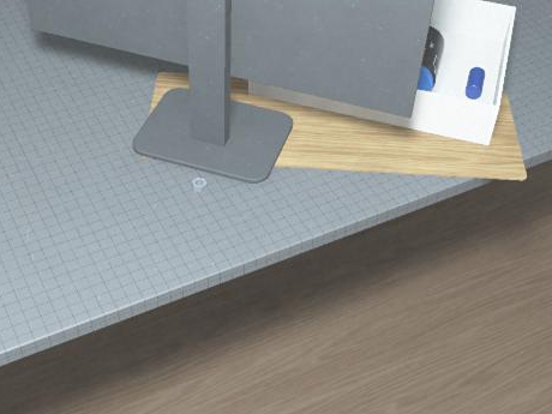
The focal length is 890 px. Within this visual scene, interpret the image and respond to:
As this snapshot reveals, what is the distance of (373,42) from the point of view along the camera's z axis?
1179 millimetres

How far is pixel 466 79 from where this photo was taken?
4.992 ft

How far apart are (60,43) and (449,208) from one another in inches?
46.39

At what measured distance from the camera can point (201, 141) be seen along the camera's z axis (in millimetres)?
1366

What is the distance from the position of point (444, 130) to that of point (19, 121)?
2.206ft

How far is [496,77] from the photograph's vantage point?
1.531 metres

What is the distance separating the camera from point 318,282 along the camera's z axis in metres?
2.131

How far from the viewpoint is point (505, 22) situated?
157.9cm

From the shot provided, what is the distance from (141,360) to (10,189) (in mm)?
758

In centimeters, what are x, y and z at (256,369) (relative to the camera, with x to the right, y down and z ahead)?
(-4.3, 35.6, 194.9)

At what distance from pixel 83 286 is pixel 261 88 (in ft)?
1.552

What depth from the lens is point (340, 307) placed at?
2080 mm

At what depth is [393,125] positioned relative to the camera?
1430mm

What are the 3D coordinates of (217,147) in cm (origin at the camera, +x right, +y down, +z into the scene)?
(-8.9, -9.2, 135.8)

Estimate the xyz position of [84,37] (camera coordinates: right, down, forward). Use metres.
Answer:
(-0.288, -0.254, 1.333)

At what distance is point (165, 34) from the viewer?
128.0cm
